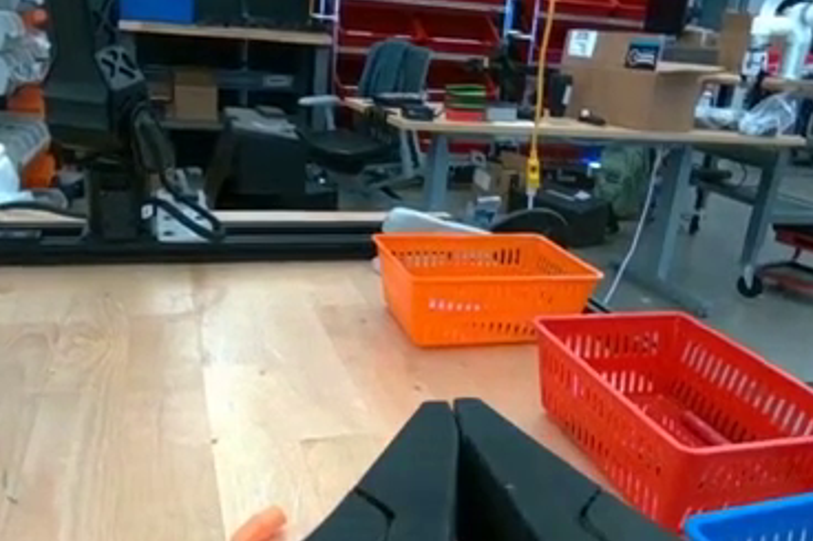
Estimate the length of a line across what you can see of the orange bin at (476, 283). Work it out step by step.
True span ≈ 15.6 cm
Opposite edges: (383, 290), (593, 290)
Span in the image = 593 − 383 = 210 px
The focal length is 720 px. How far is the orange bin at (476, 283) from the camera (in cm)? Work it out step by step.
Distance = focal length × true span / span in the image = 720 × 15.6 / 210 = 53.5 cm
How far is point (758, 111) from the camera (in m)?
2.949
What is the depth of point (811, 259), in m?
3.483
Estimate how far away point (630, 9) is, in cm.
444.0
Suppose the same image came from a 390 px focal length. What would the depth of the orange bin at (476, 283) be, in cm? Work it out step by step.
Distance = focal length × true span / span in the image = 390 × 15.6 / 210 = 29.0 cm
